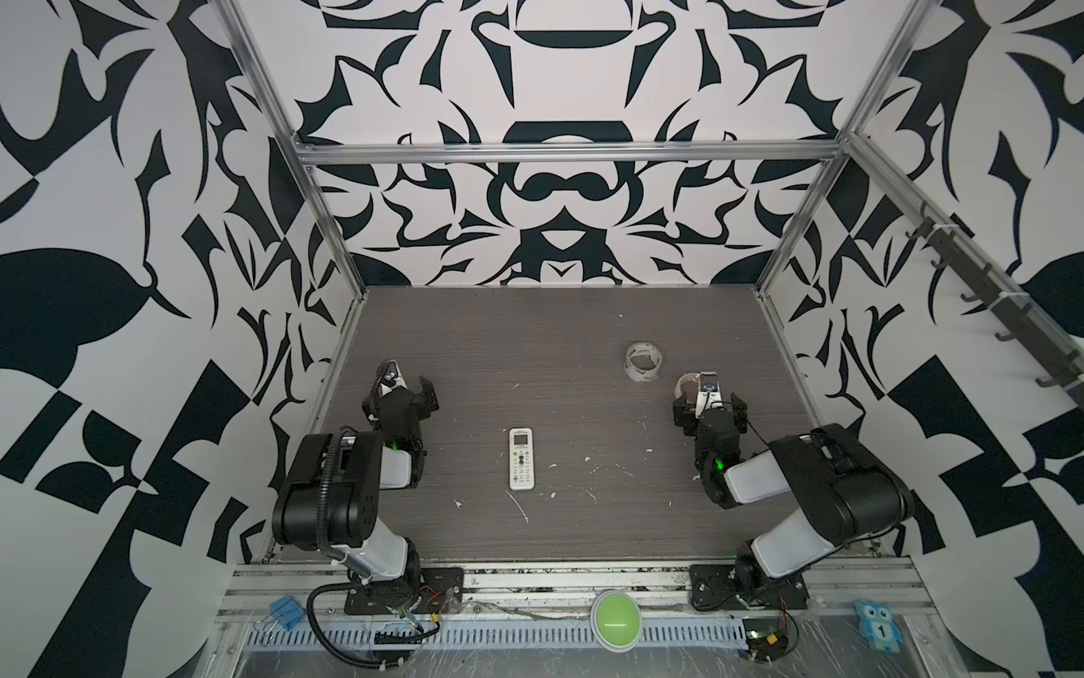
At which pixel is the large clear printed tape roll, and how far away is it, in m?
(637, 374), 1.008 m
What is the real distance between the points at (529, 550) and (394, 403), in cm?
37.6
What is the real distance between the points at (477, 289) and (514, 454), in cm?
53.1
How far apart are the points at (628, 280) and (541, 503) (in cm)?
68.8
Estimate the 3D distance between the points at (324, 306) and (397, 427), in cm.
54.8
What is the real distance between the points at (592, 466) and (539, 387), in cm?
22.4
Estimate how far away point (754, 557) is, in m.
0.662
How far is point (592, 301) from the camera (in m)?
1.255
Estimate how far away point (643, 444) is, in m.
0.940
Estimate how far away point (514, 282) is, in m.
1.268
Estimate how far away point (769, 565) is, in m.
0.636
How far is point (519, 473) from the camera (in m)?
0.869
